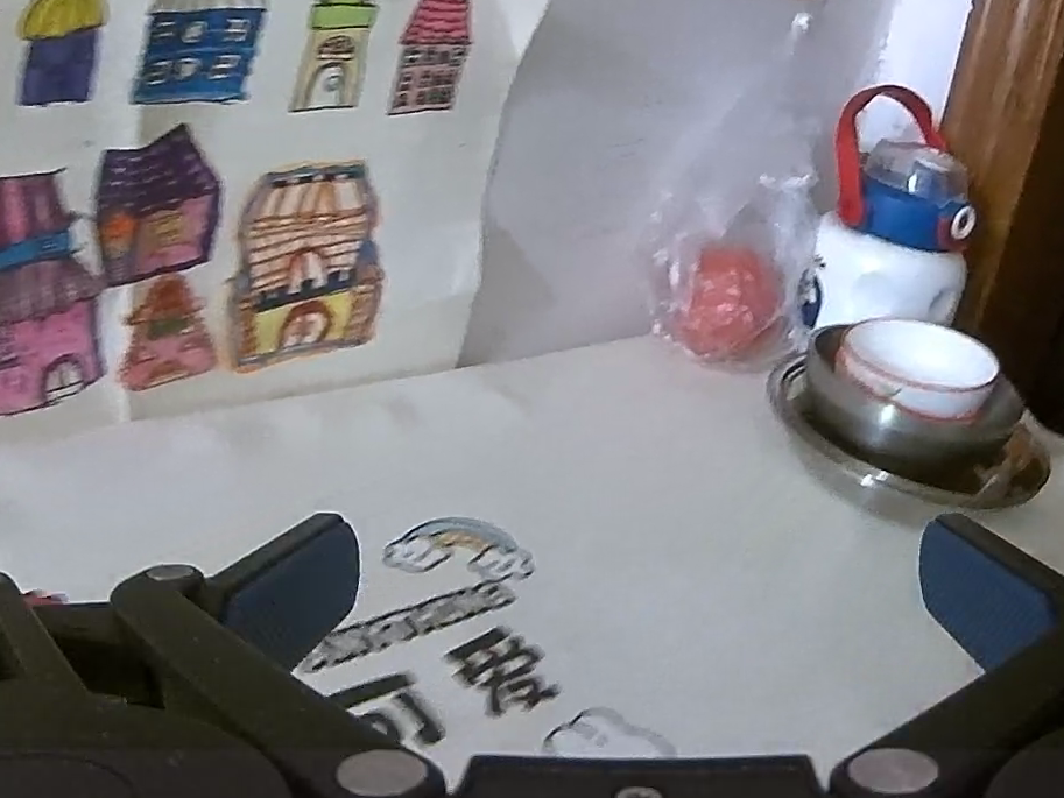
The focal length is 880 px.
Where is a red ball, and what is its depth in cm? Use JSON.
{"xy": [735, 295], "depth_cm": 53.4}
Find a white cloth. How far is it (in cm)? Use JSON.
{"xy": [703, 606], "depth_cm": 34.6}
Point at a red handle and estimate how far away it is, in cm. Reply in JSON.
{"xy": [910, 100], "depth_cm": 57.9}
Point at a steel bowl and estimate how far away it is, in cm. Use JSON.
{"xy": [872, 426], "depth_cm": 42.7}
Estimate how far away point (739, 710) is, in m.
0.29
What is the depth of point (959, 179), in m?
0.53
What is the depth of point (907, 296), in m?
0.54
